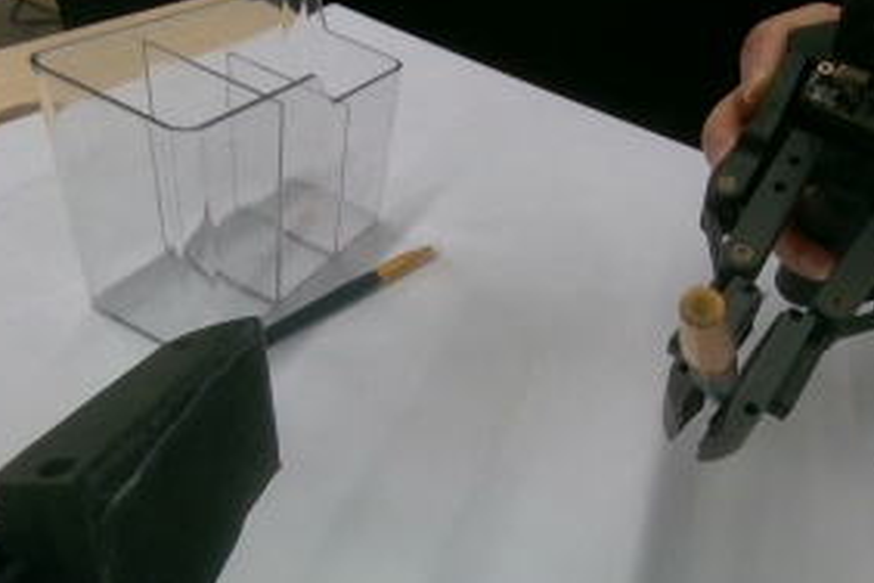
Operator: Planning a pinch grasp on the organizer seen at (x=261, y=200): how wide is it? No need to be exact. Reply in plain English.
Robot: From the image, the width of the organizer seen at (x=261, y=200) is estimated at 5 inches.
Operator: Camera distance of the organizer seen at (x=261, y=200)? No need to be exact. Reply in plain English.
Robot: The organizer seen at (x=261, y=200) is at a depth of 9 inches.
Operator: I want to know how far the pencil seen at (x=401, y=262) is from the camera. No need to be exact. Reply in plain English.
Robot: The depth of the pencil seen at (x=401, y=262) is 13 inches.
